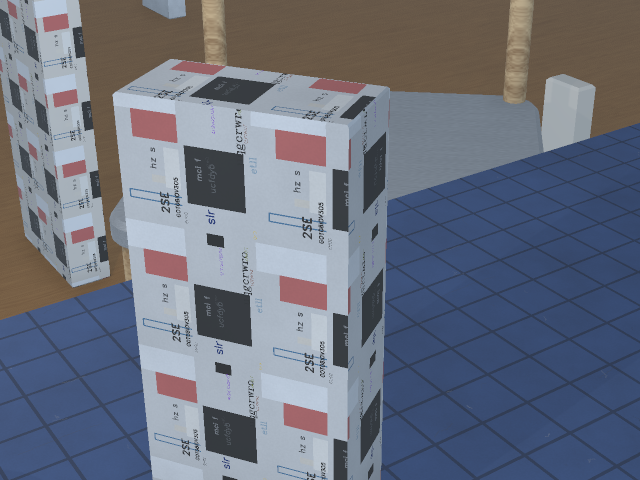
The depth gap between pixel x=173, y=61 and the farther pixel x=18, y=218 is 1.693m.
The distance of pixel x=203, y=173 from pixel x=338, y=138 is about 0.054m.
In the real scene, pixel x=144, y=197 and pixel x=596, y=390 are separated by 0.263m, point to point.
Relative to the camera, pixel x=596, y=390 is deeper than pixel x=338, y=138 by 0.188m.
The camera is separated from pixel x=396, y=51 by 2.995m.
